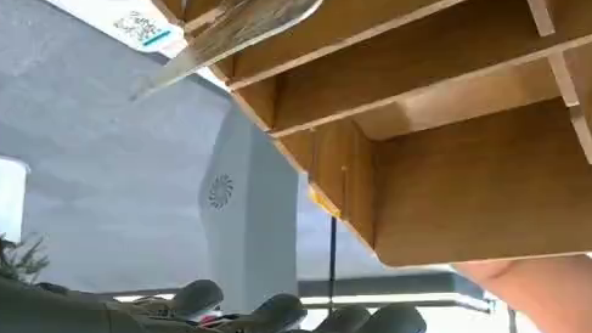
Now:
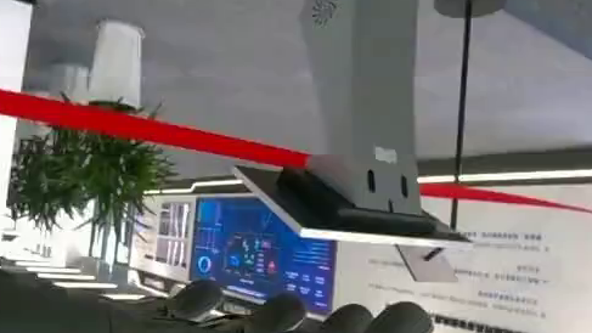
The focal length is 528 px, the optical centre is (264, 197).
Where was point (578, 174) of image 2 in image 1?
[428, 298]
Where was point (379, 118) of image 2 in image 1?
[268, 294]
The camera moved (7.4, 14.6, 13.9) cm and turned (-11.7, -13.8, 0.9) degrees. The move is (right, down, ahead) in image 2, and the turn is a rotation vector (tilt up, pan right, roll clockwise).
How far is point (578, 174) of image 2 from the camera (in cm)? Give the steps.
In image 1: (428, 298)
Lens distortion: small
Without the rotation = (428, 298) rotated by (11.7, 13.8, -0.9) degrees = (578, 190)
Shift in y = 190 - 174 = 16 px
Pixels from centre = 190 - 197 = -7 px
Depth = (focal length · move down - pixels from centre · move ahead) / shift = (528 · 14.6 - (-7) · 13.9) / 16 = (7708.8 - (-97.3)) / 16 = 7806.1 / 16 = 487.9 cm
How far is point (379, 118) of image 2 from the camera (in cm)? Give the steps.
In image 1: (268, 294)
Lens distortion: small
Without the rotation = (268, 294) rotated by (11.7, 13.8, -0.9) degrees = (398, 185)
Shift in y = 185 - 118 = 67 px
Pixels from centre = 185 - 197 = -12 px
Depth = (focal length · move down - pixels from centre · move ahead) / shift = (528 · 14.6 - (-12) · 13.9) / 67 = (7708.8 - (-166.8)) / 67 = 7875.6 / 67 = 117.5 cm
